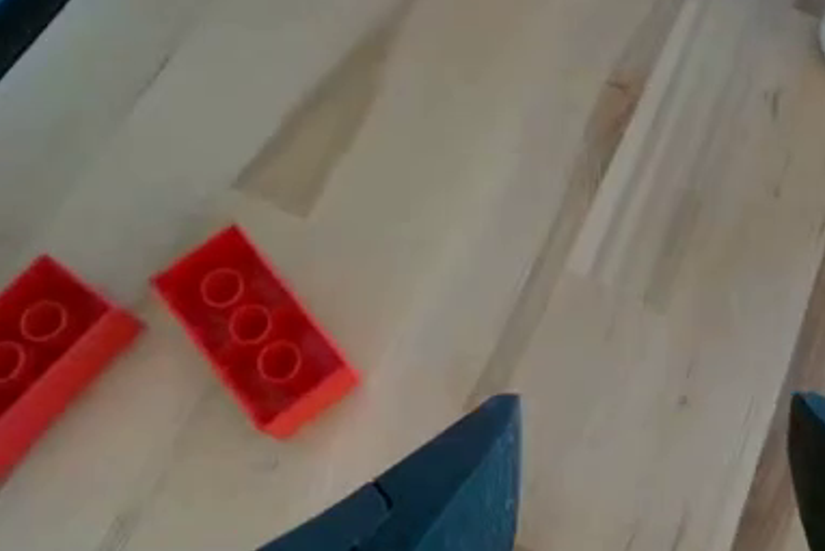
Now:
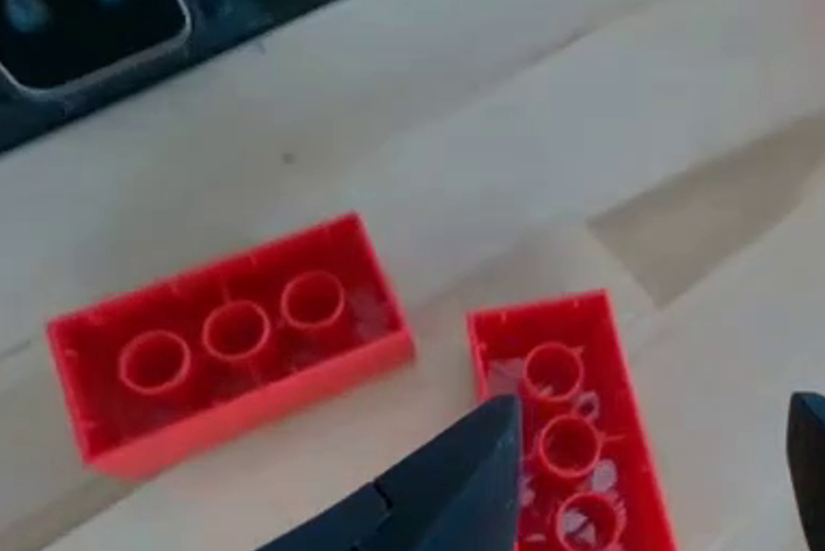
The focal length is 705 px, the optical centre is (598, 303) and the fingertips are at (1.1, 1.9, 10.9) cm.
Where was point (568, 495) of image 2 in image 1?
[260, 351]
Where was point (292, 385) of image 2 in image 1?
[55, 379]
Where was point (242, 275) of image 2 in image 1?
out of view
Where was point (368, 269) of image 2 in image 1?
[72, 285]
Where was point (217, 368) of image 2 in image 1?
out of view
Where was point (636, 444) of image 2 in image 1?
[293, 307]
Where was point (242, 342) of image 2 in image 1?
[8, 367]
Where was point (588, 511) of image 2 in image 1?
[276, 356]
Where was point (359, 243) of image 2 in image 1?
[58, 272]
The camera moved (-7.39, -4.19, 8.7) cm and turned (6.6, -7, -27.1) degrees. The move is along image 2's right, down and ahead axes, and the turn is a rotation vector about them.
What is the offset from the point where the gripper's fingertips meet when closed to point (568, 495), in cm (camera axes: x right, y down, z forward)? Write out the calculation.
Same point in image 1: (260, 351)
Lens distortion: small
Corrected for the turn = (260, 351) rotated by (-6.6, 7, 27.1) degrees = (353, 293)
Parallax in x = 353 - 568 = -215 px
Pixels from centre = 353 - 598 = -245 px
Depth = (focal length · move right - pixels from centre · move ahead) / parallax = (705 · (-7.39) - (-245) · 8.7) / (-215) = (-5209.95 - (-2131.5)) / (-215) = -3078.45 / (-215) = 14.3 cm
Right of the camera = (x - centre x) · depth / focal length = (568 - 598) · 14.3 / 705 = -0.6 cm
Down from the camera = (y - centre y) · depth / focal length = (495 - 303) · 14.3 / 705 = 3.9 cm
From the fingertips = (right, down, depth) - fingertips = (-0.6, 3.9, 14.3) - (1.1, 1.9, 10.9) = (-1.7, 2.0, 3.4) cm
Between the fingers? no
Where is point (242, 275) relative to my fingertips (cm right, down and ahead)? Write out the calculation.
Same point in image 1: out of view, so can't triangulate
Estimated depth ≈ 14.8 cm
Right of the camera = (x - centre x) · depth / focal length = (242 - 598) · 14.8 / 705 = -7.5 cm
Down from the camera = (y - centre y) · depth / focal length = (275 - 303) · 14.8 / 705 = -0.6 cm
From the fingertips = (right, down, depth) - fingertips = (-7.5, -0.6, 14.8) - (1.1, 1.9, 10.9) = (-8.6, -2.5, 3.9) cm
Between the fingers? no
